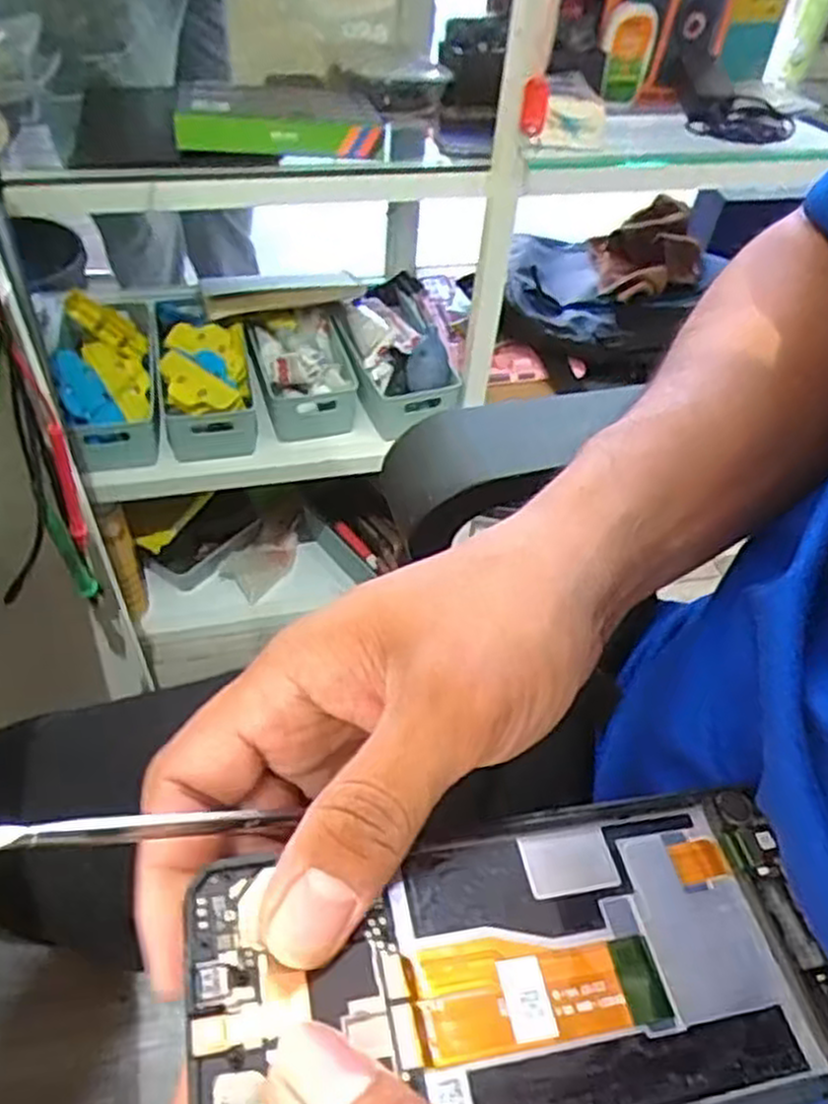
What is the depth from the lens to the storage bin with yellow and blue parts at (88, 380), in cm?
86.9
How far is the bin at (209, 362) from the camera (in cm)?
91.4
